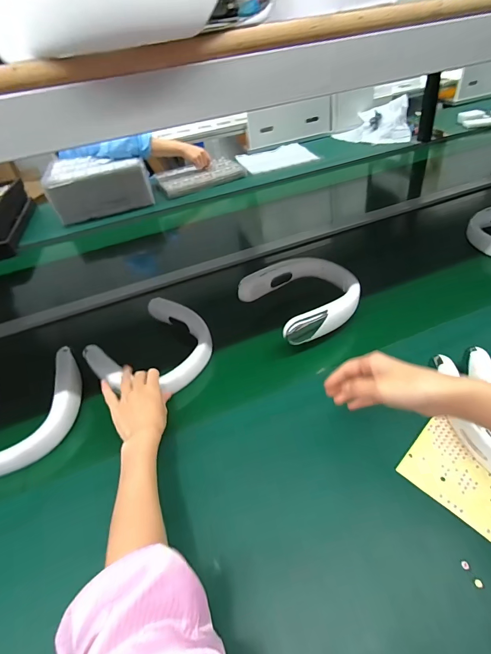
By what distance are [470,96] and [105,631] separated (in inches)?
95.37

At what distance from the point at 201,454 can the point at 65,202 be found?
99.5 centimetres

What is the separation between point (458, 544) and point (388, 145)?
4.708 ft

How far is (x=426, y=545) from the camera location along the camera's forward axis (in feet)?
1.230

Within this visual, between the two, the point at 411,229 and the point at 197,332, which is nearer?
the point at 197,332

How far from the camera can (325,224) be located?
5.778ft

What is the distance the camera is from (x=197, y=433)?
528mm

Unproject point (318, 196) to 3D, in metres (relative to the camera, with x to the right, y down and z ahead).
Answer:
(0.385, -0.689, 1.703)

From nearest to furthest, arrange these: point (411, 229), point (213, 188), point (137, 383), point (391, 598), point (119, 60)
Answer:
point (119, 60), point (391, 598), point (137, 383), point (213, 188), point (411, 229)

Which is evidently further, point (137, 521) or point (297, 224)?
point (297, 224)

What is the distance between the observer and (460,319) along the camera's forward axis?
726 millimetres

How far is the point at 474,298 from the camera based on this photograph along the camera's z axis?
0.695 m

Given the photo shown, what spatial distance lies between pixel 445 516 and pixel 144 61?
53.6 centimetres

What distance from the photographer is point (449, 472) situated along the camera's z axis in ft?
1.384

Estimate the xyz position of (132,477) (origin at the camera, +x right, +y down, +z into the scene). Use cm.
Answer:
(-12.5, 16.7, 40.4)

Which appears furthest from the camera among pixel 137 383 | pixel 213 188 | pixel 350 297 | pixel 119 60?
pixel 213 188

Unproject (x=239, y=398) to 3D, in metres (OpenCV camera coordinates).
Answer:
(-0.008, 0.118, 0.585)

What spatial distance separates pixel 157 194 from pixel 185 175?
5.36 inches

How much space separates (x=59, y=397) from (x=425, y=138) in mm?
1559

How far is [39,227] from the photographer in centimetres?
132.8

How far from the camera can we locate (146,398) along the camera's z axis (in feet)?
1.654

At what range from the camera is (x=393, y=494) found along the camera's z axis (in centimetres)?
41.8

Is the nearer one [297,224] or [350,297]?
[350,297]
